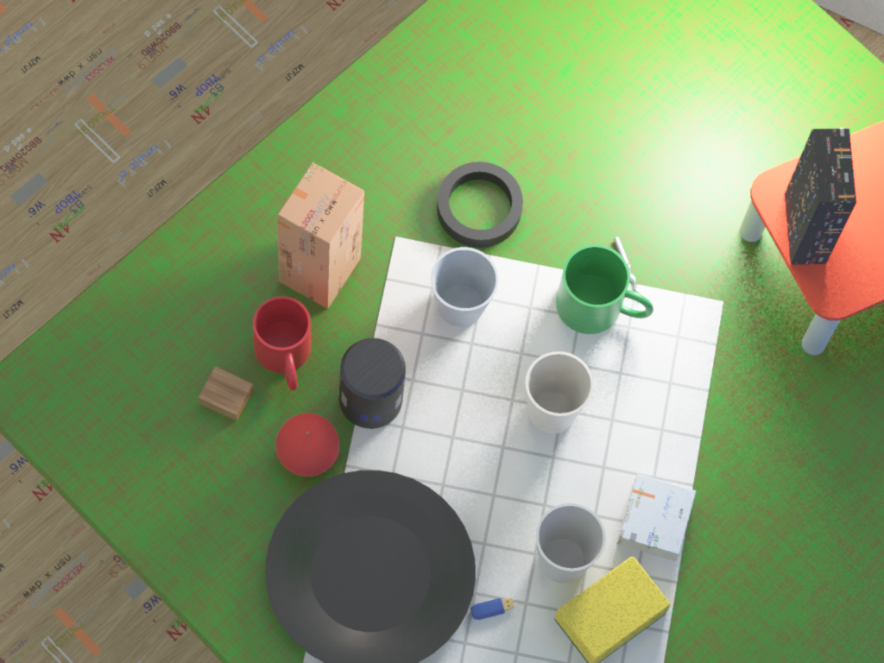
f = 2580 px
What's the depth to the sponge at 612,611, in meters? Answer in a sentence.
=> Measured from the camera, the sponge at 612,611 is 2.89 meters away.
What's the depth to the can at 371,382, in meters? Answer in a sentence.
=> Measured from the camera, the can at 371,382 is 2.90 meters away.
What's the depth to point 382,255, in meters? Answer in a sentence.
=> Measured from the camera, point 382,255 is 3.08 meters away.
